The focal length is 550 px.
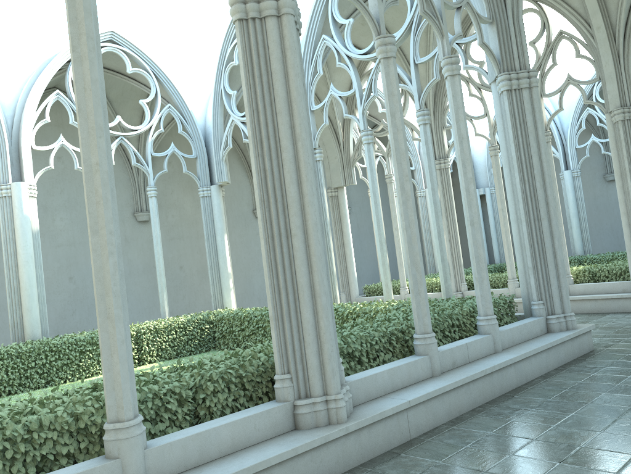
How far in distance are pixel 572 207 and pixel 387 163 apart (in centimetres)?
848

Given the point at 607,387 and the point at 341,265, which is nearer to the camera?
the point at 607,387

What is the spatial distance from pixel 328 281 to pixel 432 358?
5.41ft

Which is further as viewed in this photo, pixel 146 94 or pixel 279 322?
pixel 146 94

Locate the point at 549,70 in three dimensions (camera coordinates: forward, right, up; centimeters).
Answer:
(1228, 525, 374)

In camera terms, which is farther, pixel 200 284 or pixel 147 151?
pixel 200 284

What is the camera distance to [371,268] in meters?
24.2

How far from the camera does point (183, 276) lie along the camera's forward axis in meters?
18.0

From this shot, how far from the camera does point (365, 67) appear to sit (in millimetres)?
16224

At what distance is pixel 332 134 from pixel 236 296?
6.68m

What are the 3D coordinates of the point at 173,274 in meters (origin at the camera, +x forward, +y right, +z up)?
(17.76, -4.62, -1.21)

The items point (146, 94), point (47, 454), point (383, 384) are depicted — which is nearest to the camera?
point (47, 454)

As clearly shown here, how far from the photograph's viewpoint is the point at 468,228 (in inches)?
266

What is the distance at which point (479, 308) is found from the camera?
22.2 ft

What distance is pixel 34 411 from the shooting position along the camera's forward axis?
4161 millimetres

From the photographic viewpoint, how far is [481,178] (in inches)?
908

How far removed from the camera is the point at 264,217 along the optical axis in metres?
4.58

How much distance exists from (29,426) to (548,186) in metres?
6.91

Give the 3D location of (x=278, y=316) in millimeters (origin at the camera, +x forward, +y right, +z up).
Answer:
(4532, -304, -662)

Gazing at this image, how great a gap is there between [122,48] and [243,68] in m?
9.74

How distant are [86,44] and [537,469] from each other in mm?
4333

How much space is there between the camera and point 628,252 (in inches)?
439

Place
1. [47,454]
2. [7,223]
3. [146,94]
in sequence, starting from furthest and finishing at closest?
[146,94], [7,223], [47,454]
